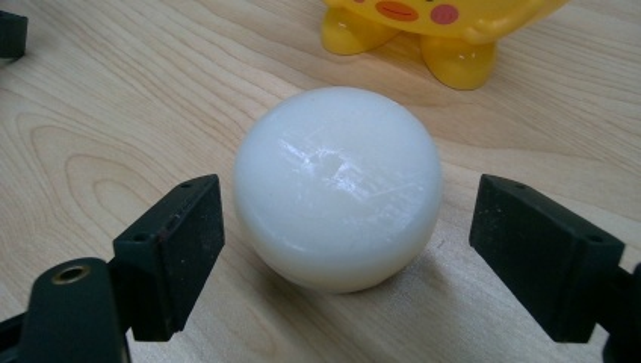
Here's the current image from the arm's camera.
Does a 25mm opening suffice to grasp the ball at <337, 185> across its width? no
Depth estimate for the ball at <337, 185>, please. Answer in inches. ~3.6in
